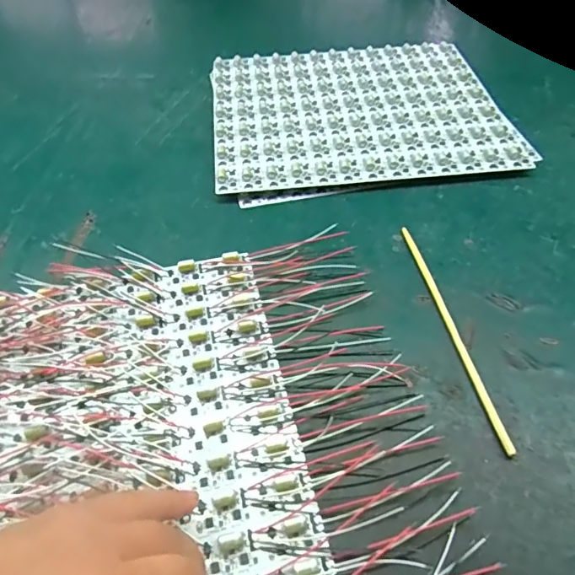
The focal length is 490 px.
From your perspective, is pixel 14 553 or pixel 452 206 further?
pixel 452 206

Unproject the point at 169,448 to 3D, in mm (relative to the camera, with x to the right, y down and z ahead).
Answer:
(-71, 97, 297)

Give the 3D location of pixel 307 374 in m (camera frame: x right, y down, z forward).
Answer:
(0.013, 0.058, 0.329)

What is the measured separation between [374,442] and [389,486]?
0.027 m

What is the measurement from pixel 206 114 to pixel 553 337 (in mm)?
399

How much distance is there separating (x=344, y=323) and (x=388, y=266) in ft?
0.222

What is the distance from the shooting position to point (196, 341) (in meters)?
0.345

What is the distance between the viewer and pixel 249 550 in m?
0.262

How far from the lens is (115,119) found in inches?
21.10

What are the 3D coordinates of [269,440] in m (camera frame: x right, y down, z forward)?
(-0.011, 0.093, 0.299)

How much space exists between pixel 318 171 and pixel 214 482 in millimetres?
285

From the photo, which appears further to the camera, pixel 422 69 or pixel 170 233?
pixel 422 69

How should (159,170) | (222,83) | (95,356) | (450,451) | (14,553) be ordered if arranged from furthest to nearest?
(222,83), (159,170), (95,356), (450,451), (14,553)

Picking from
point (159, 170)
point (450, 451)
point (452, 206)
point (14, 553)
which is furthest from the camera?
point (159, 170)

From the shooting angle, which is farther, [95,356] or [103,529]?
[95,356]

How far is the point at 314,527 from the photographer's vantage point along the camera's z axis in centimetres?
26.9

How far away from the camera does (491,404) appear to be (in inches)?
12.31

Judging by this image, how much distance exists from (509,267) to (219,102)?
13.40 inches

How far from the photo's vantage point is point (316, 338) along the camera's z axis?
348mm

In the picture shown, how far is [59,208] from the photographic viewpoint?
1.447 ft

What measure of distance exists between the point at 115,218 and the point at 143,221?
0.026 metres

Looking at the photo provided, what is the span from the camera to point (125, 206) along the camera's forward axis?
444 millimetres

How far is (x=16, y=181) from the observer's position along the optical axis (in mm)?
462
